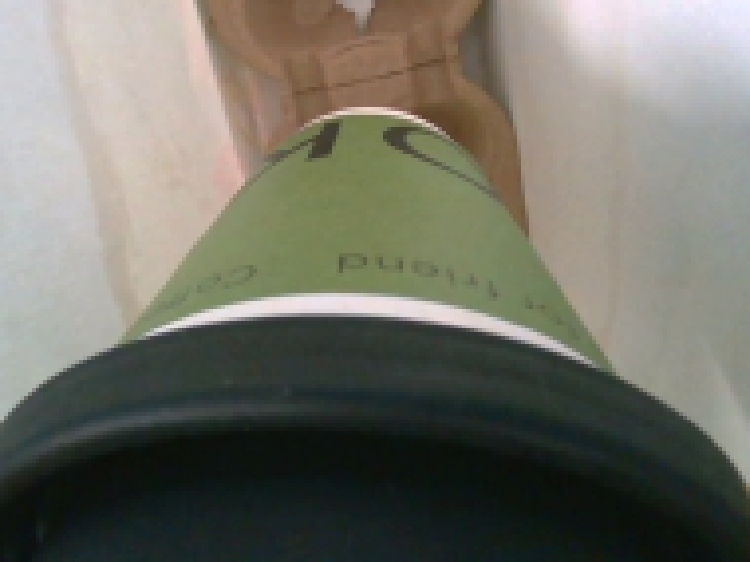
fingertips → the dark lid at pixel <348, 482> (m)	0.048
